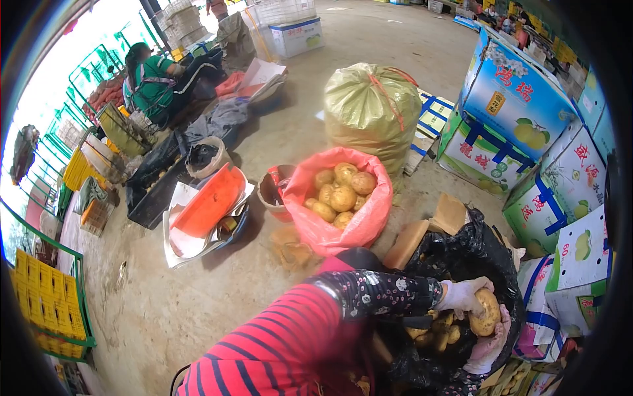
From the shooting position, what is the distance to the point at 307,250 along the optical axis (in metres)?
0.72

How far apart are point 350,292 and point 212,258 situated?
824 mm

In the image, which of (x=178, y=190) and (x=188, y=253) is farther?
(x=178, y=190)

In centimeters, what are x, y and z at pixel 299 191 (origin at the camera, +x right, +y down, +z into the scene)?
(-3.2, -2.4, 56.2)

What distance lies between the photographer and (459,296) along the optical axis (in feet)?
0.84

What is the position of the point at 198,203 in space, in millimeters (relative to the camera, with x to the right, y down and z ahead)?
(-381, 9, 610)

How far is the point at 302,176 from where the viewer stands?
55.8 centimetres

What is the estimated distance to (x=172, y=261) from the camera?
0.64 meters

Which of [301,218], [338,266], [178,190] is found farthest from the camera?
[178,190]

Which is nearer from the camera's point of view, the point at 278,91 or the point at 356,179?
the point at 356,179

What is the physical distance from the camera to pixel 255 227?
35.26 inches

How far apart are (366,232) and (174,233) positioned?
760 millimetres

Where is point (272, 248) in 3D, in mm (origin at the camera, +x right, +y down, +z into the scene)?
(-169, 209, 855)

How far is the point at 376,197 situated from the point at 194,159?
91.9 cm

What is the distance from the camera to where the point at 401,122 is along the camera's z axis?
0.47 m

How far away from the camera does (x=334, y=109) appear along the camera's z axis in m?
0.51

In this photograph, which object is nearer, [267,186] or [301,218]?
[301,218]

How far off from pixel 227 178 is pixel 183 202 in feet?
1.05

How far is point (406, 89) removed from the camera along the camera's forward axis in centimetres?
44.7

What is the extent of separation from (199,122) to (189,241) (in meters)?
0.86

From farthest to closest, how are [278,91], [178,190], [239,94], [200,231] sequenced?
[278,91] > [239,94] > [178,190] > [200,231]

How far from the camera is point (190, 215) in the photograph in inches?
24.33

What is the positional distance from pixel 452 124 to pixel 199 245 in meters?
1.36
